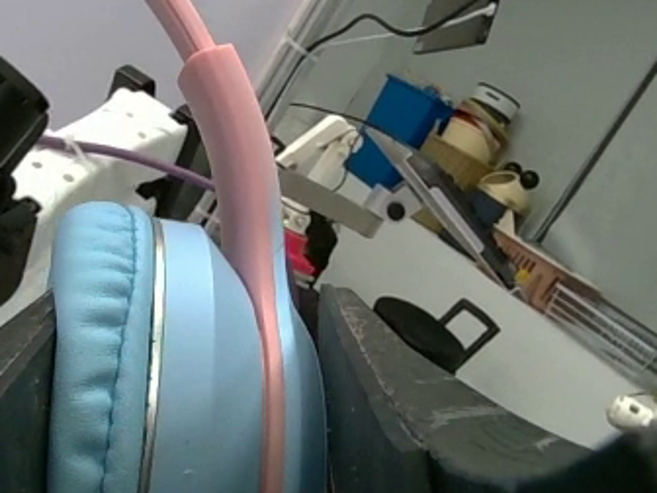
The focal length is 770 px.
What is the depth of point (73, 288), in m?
0.124
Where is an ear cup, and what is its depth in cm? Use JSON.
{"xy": [104, 241], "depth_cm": 12.9}
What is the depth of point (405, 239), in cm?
270.1
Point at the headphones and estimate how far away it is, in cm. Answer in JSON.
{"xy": [188, 402], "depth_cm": 11.5}
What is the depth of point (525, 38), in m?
2.910
